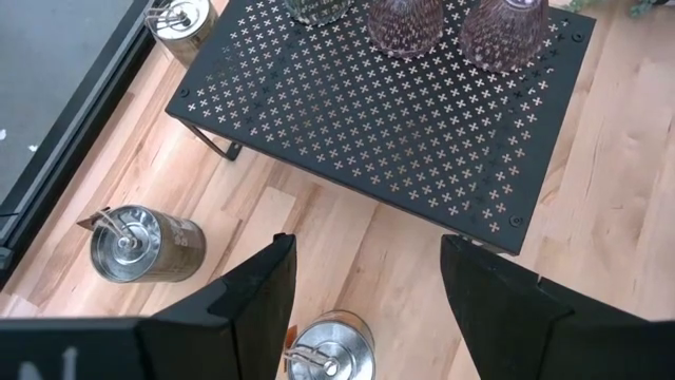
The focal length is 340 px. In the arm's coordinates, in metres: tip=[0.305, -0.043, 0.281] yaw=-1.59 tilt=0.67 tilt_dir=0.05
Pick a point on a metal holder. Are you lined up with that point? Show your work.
Metal holder: pixel (329, 348)
Going straight down, the gripper lands at: (364, 290)
Gap right in the picture: about -0.031 m
Gap up in the picture: about -0.052 m
Picture right, in the arm's axes = (cos(yaw), sin(yaw)) = (cos(-1.59), sin(-1.59)) = (-0.019, -1.000)
Picture up, in the arm's axes = (-sin(yaw), cos(yaw)) = (1.000, -0.019)
Move = gap right * picture right + gap up * picture up = -0.031 * (-0.019, -1.000) + (-0.052) * (1.000, -0.019) = (-0.051, 0.032) m
New position = tip + move = (0.305, -0.043) + (-0.051, 0.032) = (0.254, -0.011) m
Distance to move = sqrt((-0.051)^2 + 0.032^2) = 0.060 m
Lined up (within 0.02 m)? 0.060 >= 0.02, so no
